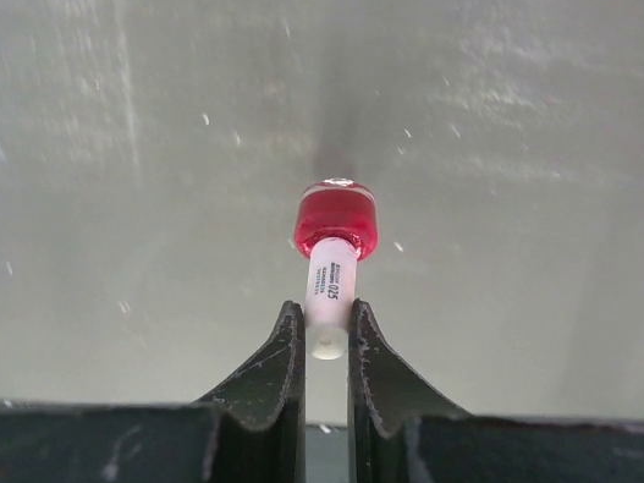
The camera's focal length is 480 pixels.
In this image, the depth of pixel (181, 206) is roughly 24.1 cm.
Of pixel (176, 459) and pixel (596, 82), the lower depth value goes to pixel (176, 459).
The straight-line distance between pixel (631, 165) and pixel (537, 143) is 4.8 cm.
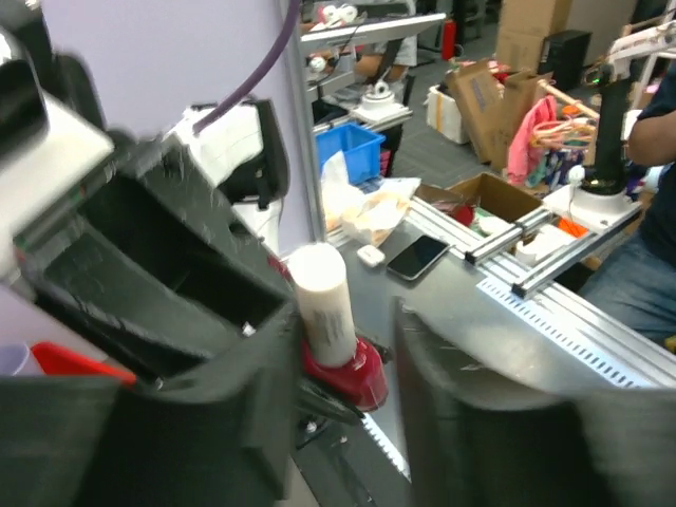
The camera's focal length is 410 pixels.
In this image, the depth of pixel (374, 92) is roughly 139.0 cm.
Of pixel (195, 345) and pixel (643, 50), the lower depth value goes to pixel (195, 345).
The straight-line distance between pixel (358, 261) and pixel (195, 345) is 77.3 cm.
